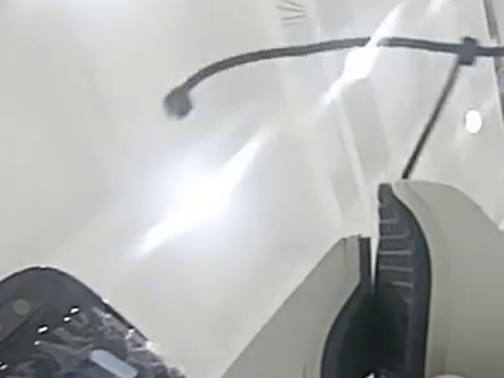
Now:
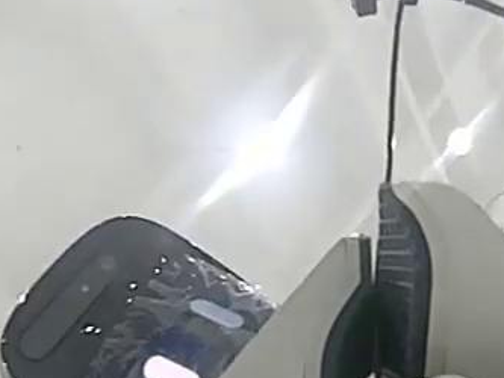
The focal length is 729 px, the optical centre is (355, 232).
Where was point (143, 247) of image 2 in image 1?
[56, 296]
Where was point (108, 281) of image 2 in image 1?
[19, 324]
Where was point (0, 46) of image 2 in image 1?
out of view
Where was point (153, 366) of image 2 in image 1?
out of view
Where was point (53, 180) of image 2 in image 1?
out of view
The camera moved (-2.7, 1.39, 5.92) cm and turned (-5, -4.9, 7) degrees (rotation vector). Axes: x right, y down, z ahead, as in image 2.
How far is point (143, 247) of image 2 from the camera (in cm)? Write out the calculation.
Match in image 1: (56, 296)
Lens distortion: too large to triangulate
Depth by eye: about 48.6 cm
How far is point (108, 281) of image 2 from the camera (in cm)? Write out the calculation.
Match in image 1: (19, 324)
Lens distortion: too large to triangulate
Depth by eye: about 46.0 cm
